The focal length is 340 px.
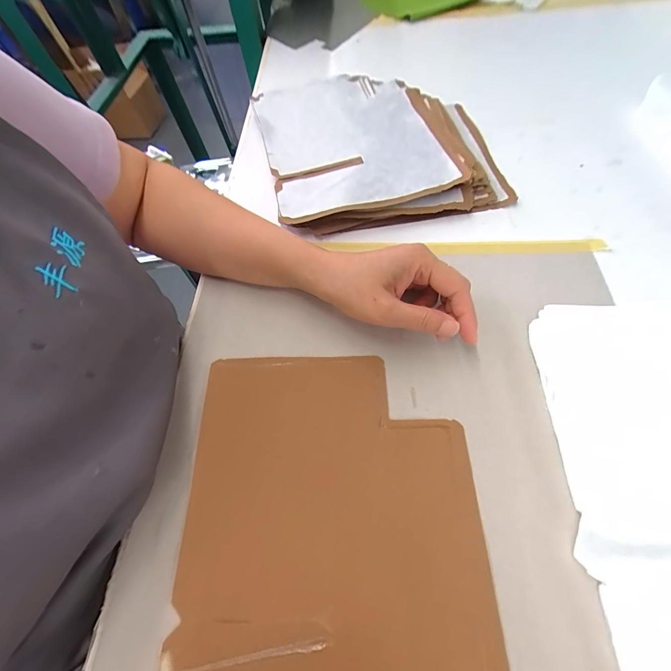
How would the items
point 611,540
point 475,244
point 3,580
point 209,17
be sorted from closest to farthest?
point 3,580, point 611,540, point 475,244, point 209,17

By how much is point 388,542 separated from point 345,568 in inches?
1.22

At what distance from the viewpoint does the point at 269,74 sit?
1.879 feet

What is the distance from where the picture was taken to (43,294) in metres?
0.160

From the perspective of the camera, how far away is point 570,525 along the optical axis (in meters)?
0.215

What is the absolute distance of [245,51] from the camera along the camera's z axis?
0.599m

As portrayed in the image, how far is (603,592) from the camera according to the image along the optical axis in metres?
0.195

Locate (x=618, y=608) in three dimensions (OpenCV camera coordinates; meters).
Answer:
(0.157, 0.152, 0.191)

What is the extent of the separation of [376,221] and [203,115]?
1051mm

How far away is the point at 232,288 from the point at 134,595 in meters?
0.235

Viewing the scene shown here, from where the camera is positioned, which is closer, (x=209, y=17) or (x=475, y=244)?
(x=475, y=244)

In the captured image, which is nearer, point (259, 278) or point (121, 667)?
point (121, 667)

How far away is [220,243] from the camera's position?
0.296m

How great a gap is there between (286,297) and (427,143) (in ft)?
0.769

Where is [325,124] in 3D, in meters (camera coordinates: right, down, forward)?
(-0.011, -0.250, 0.408)

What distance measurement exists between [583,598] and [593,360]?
15.4 centimetres

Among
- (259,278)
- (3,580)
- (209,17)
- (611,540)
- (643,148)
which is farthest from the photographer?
(209,17)

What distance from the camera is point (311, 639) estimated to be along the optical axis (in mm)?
196

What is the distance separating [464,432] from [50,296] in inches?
10.18

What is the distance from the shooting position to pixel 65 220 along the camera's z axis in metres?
0.177

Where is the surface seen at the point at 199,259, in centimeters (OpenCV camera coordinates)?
(-12.2, -6.8, 30.8)

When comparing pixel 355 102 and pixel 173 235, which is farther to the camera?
pixel 355 102

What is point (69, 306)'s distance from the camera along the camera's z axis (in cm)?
17.0
